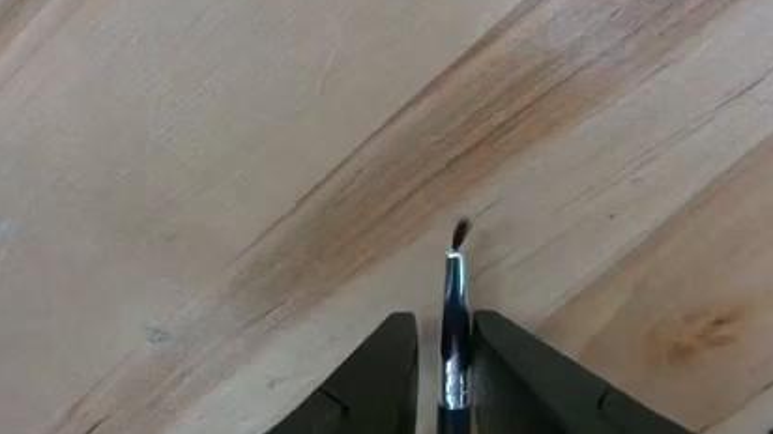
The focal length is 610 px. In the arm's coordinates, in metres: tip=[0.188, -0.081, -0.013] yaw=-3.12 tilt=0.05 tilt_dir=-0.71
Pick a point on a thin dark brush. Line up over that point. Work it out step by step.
Thin dark brush: at (453, 352)
Going straight down, the gripper lands at: (446, 331)
Offset right in the picture: about 0.001 m
Offset up in the picture: about -0.004 m
Picture right, in the arm's axes = (cos(yaw), sin(yaw)) = (cos(-3.12), sin(-3.12)) = (-1.000, -0.022)
Picture up, in the arm's axes = (-sin(yaw), cos(yaw)) = (0.022, -1.000)
Move = offset right * picture right + offset up * picture up = 0.001 * (-1.000, -0.022) + (-0.004) * (0.022, -1.000) = (-0.001, 0.004) m
New position = tip + move = (0.188, -0.081) + (-0.001, 0.004) = (0.187, -0.077) m
Length of the move = sqrt((-0.001)^2 + 0.004^2) = 0.004 m
Lined up before the move (within 0.02 m)? 0.004 < 0.02, so yes
